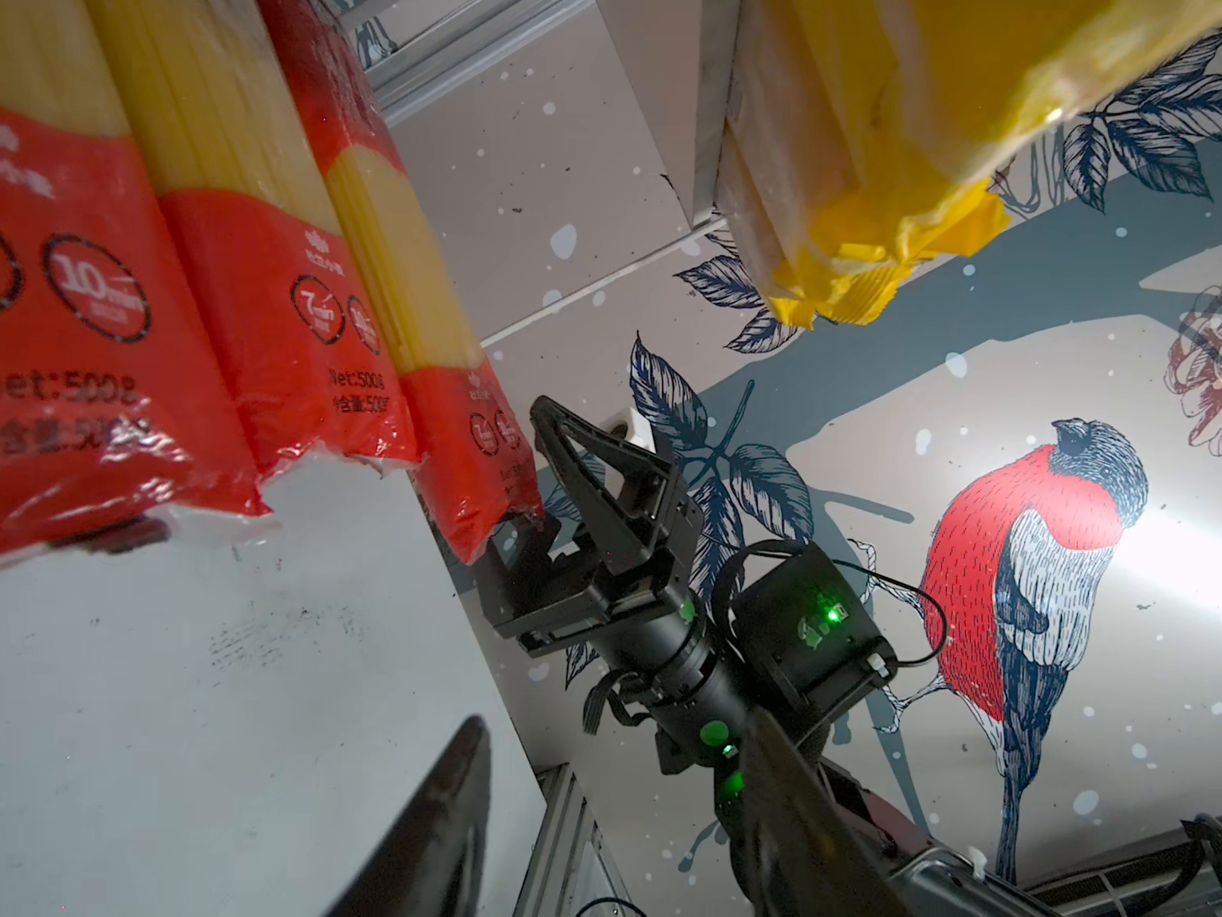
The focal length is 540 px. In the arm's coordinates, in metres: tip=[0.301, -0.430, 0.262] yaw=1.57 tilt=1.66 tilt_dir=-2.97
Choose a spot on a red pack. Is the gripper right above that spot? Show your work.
Red pack: at (45, 413)
Where the gripper would land: left of the picture
Gap right in the picture ≈ -0.090 m, after correcting for the viewing angle (in raw pixels, the point is right of the landing spot)
Gap up in the picture ≈ 0.012 m
Picture right, in the arm's axes = (cos(yaw), sin(yaw)) = (cos(1.57), sin(1.57)) = (0.001, 1.000)
Picture up, in the arm's axes = (-sin(yaw), cos(yaw)) = (-1.000, 0.001)
Move = gap right * picture right + gap up * picture up = -0.090 * (0.001, 1.000) + 0.012 * (-1.000, 0.001) = (-0.012, -0.090) m
New position = tip + move = (0.301, -0.430) + (-0.012, -0.090) = (0.289, -0.520) m
Distance to move = sqrt((-0.012)^2 + (-0.090)^2) = 0.091 m
Lined up (within 0.02 m)? 0.091 >= 0.02, so no
